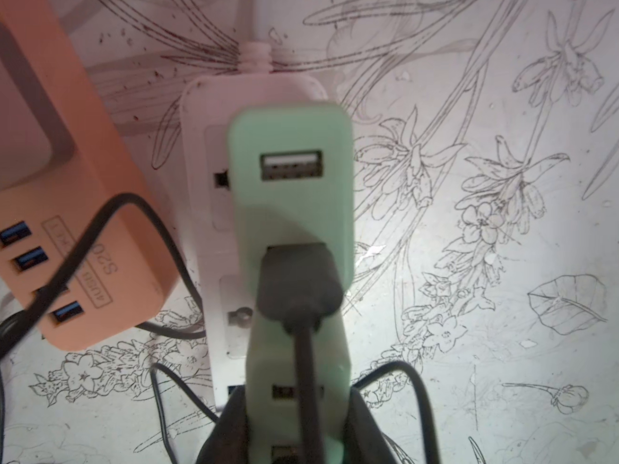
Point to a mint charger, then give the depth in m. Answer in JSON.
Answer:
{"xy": [268, 430], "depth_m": 0.073}

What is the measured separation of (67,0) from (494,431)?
0.287 m

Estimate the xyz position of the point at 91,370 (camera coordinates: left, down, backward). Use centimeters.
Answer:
(10.9, 6.5, -15.6)

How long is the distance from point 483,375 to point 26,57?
237 millimetres

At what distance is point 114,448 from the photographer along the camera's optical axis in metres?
0.171

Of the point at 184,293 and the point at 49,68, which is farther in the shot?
the point at 184,293

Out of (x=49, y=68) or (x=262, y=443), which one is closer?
(x=262, y=443)

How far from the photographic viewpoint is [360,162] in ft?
0.462

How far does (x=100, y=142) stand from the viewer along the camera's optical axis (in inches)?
4.37

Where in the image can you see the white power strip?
(202, 111)

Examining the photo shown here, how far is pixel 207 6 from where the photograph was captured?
0.387 feet

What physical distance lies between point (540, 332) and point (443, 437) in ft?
0.258

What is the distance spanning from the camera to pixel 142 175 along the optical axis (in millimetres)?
131

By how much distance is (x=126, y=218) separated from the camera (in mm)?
110

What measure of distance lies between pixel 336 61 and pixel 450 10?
1.93 inches

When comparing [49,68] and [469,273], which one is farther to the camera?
[469,273]

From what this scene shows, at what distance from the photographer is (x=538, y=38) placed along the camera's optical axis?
13.5 cm

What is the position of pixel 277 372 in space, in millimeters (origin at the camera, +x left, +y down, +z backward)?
(7, 29, -72)

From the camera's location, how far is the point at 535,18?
133 mm
